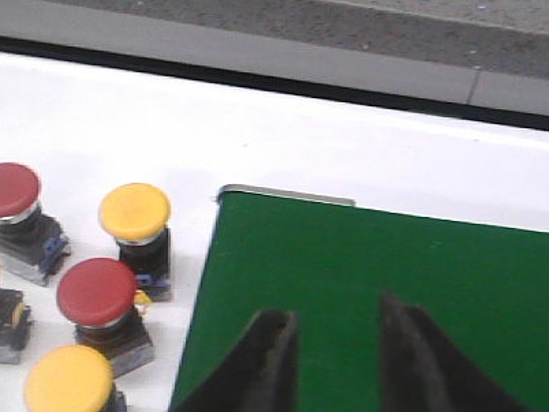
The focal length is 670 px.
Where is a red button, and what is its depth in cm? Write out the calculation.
Pixel: (96, 291)
Edge pixels: (58, 291), (134, 291)
Apparent size = 134 - 58 = 76 px
True size ~ 3.6 cm
Depth = focal length * true size / apparent size = 670 * 3.6 / 76 = 31.7 cm
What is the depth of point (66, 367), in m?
0.307
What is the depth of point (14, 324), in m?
0.362
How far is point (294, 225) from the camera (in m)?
0.376
